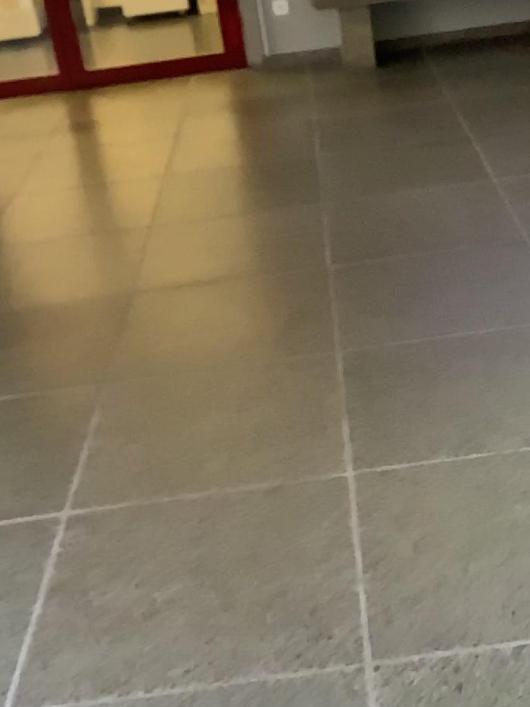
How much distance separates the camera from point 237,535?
2842 millimetres

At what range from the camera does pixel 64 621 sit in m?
2.65

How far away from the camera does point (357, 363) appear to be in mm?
3506

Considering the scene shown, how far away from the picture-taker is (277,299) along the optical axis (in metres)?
4.00

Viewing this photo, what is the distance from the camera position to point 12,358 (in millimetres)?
3889

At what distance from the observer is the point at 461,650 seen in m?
2.37

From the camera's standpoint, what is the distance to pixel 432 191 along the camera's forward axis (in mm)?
4740

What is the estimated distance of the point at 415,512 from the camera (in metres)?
2.80

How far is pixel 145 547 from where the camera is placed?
112 inches
